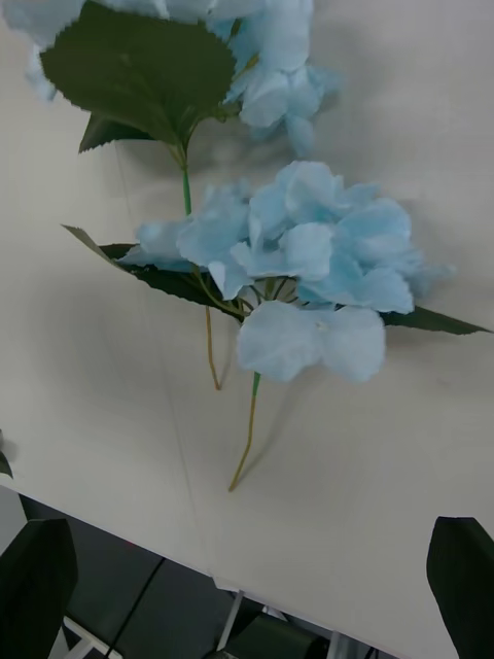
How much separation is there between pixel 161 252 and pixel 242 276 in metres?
0.046

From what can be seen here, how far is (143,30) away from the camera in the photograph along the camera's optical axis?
155 mm

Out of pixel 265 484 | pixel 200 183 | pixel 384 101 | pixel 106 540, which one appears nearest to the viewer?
pixel 384 101

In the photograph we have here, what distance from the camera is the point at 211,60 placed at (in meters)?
0.185

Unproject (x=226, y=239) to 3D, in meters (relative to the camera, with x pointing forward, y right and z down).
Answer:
(0.181, -0.007, -0.041)

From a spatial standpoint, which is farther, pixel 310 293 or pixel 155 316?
pixel 155 316

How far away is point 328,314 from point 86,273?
300 mm

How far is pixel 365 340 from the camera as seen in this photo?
0.172 metres

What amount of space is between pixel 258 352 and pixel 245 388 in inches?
6.51

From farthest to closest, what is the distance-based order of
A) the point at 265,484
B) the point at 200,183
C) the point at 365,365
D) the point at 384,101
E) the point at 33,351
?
the point at 33,351
the point at 265,484
the point at 200,183
the point at 384,101
the point at 365,365

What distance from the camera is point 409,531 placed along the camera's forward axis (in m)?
0.285

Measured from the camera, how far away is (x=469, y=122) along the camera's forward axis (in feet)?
0.662

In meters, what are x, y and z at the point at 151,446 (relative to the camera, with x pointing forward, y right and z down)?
(0.422, -0.094, 0.121)

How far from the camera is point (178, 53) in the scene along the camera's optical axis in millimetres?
173

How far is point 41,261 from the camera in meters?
0.440

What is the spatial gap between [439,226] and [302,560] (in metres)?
0.294

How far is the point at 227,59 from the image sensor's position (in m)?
0.187

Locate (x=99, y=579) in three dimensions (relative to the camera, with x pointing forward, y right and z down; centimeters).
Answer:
(230.8, -82.1, 143.2)

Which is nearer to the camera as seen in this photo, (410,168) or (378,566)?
(410,168)

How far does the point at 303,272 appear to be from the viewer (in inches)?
6.70

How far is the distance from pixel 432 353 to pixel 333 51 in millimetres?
184

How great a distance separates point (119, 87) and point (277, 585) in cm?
41.1

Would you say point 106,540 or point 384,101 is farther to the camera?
point 106,540
